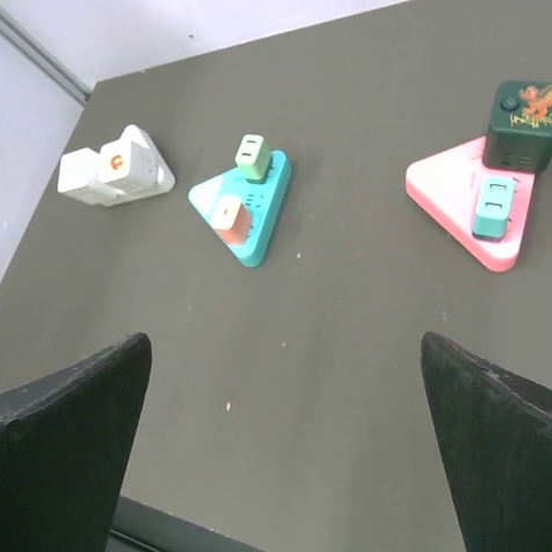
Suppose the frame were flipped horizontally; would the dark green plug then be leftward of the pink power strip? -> yes
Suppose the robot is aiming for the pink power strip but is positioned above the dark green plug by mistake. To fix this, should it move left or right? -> left
